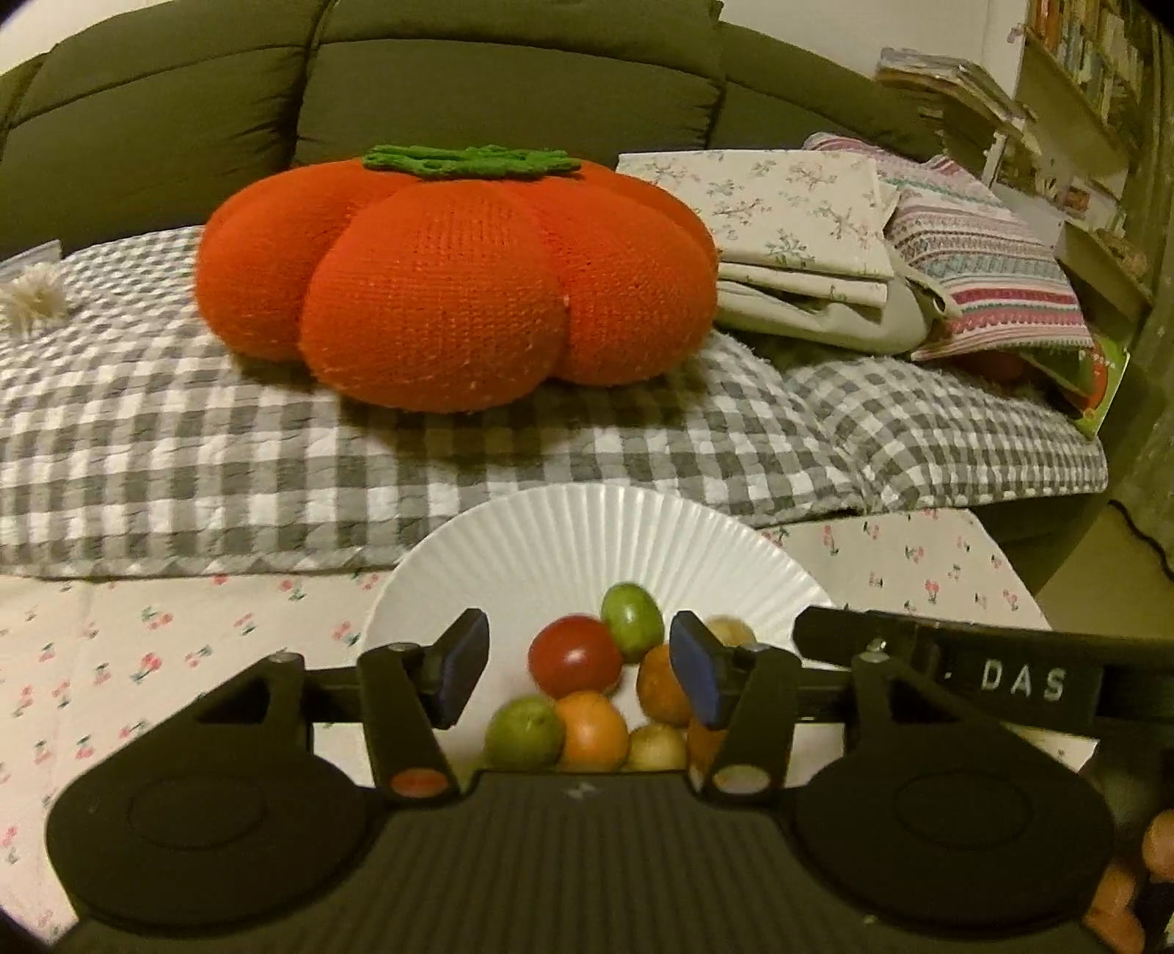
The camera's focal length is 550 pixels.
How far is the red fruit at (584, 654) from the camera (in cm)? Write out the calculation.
Actual size ≈ 3.8 cm
Opposite edges: (527, 661), (620, 650)
Apparent size = √((620 − 527)² + (661 − 650)²) = 94 px
Depth = focal length × actual size / apparent size = 550 × 3.8 / 94 = 22.2 cm
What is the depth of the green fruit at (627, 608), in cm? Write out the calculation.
Actual size ≈ 3.2 cm
Opposite edges: (614, 585), (650, 649)
Apparent size = √((650 − 614)² + (649 − 585)²) = 73 px
Depth = focal length × actual size / apparent size = 550 × 3.2 / 73 = 24.1 cm
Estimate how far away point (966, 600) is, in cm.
30.0
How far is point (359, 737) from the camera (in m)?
0.19
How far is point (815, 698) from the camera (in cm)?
8.9
